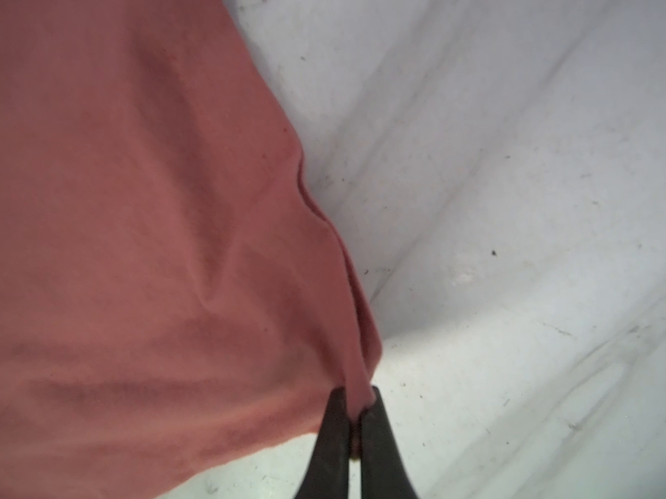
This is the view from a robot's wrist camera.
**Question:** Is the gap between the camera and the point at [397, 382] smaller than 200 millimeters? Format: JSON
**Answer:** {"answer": true}

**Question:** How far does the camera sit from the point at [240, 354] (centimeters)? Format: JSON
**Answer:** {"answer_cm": 11.5}

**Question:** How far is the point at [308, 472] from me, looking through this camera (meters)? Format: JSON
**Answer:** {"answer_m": 0.063}

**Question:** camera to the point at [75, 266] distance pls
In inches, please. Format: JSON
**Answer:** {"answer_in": 4.3}

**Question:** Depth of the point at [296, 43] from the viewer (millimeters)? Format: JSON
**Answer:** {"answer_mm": 89}

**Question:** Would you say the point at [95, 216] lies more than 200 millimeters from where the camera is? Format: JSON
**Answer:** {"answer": false}

